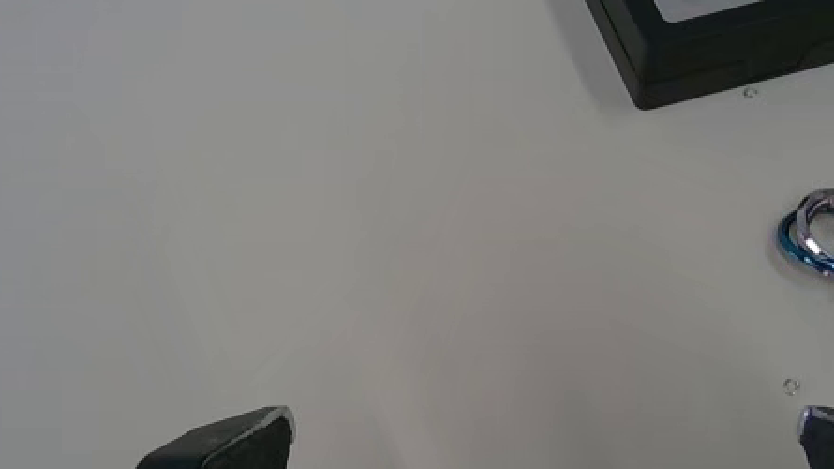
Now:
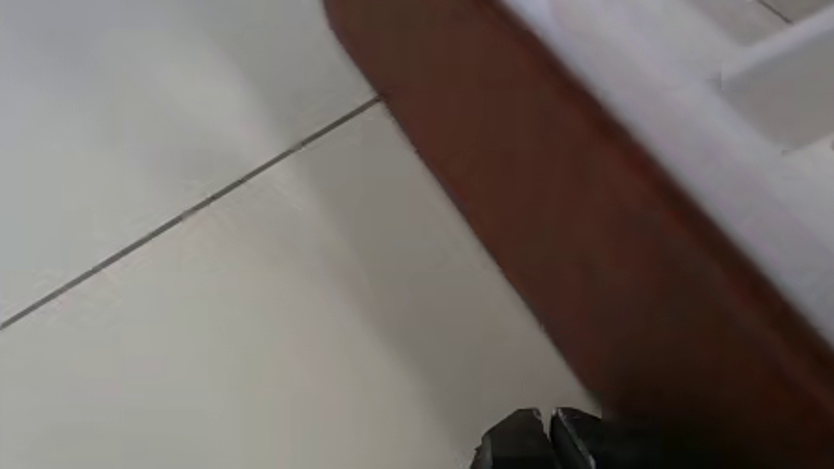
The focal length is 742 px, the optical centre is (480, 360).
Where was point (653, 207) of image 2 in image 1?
out of view
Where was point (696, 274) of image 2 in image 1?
out of view
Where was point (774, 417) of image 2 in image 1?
on the gripper
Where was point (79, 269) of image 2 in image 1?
out of view
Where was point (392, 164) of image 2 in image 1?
out of view
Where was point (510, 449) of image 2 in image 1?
on the gripper
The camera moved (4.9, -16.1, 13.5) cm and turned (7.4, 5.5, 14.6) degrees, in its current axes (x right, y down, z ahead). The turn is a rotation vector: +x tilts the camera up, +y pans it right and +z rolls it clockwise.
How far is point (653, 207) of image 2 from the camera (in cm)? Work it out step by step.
In image 1: out of view, so can't triangulate
Depth by eye ≈ 7.1 cm
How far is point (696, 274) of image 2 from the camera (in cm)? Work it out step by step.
In image 1: out of view, so can't triangulate
Depth by eye ≈ 6.9 cm
